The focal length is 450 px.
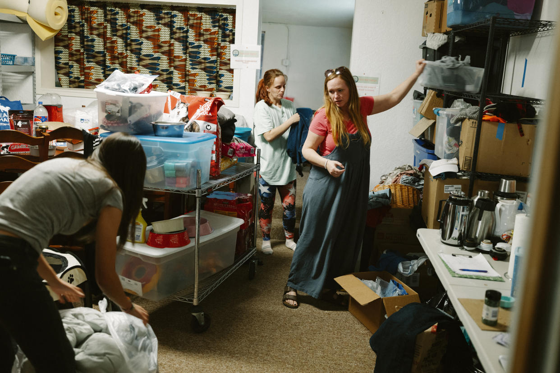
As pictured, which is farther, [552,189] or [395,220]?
[395,220]

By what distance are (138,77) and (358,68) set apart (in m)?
2.21

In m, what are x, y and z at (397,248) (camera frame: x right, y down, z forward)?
(0.82, 0.44, 3.11)

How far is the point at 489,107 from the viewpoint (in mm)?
2543

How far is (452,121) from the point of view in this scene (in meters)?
2.69

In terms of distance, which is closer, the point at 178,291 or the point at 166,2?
the point at 178,291

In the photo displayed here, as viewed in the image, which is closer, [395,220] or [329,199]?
[329,199]

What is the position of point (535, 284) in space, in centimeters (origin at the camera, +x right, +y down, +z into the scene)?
(20, 8, 35)

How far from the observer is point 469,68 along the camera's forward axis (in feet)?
8.39

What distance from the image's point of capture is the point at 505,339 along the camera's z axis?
1.14 meters

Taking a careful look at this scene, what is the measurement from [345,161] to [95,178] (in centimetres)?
155

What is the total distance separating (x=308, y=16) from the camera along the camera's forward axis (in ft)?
24.8

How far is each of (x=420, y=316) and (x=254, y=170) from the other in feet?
5.04

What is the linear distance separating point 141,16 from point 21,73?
3.80ft

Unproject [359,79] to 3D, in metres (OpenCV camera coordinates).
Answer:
(0.71, -0.95, 3.97)

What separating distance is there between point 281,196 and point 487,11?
193 centimetres

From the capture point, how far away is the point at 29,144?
7.79 ft

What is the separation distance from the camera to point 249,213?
3059 mm

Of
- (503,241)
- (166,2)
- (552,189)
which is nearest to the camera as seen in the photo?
(552,189)

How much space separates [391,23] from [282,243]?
7.02 ft

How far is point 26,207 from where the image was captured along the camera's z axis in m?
1.27

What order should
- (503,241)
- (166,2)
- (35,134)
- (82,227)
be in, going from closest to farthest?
(82,227) < (503,241) < (35,134) < (166,2)

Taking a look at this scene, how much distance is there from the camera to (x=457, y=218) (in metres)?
1.88
